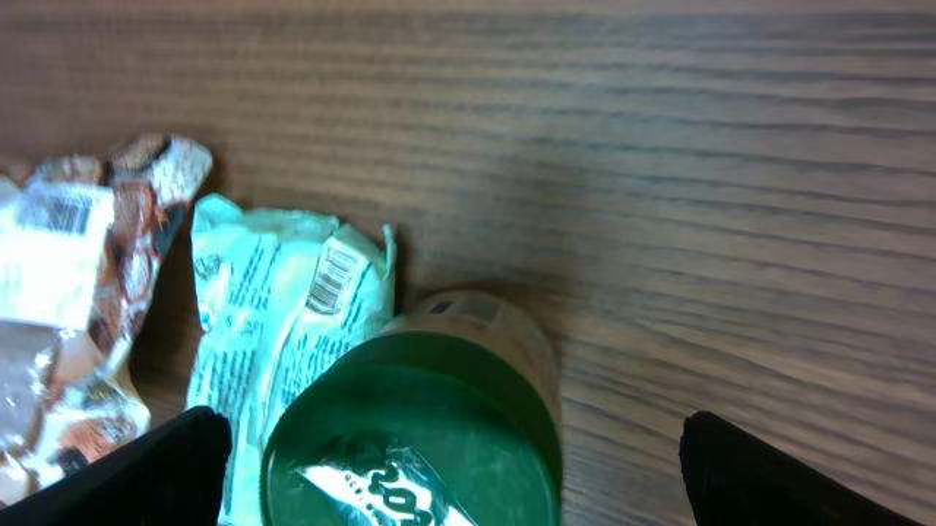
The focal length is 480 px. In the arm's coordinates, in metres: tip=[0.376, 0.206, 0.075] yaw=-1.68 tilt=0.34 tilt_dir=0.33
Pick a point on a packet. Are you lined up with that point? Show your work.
Packet: pixel (280, 322)
Spot straight below the gripper: (462, 435)
Gap right in the image ≈ -0.072 m
Gap up in the image ≈ 0.005 m
Image right, in the arm's axes = (cos(yaw), sin(yaw)) = (cos(-1.68), sin(-1.68)) = (-0.109, -0.994)
Image up, in the arm's axes = (-sin(yaw), cos(yaw)) = (0.994, -0.109)
Move = gap right × image right + gap up × image up = -0.072 × (-0.109, -0.994) + 0.005 × (0.994, -0.109) = (0.013, 0.071) m
New position = tip + move = (0.376, 0.206) + (0.013, 0.071) = (0.389, 0.277) m
Length of the move = √(0.013² + 0.071²) = 0.072 m
Lined up (within 0.02 m)? 0.072 ≥ 0.02, so no
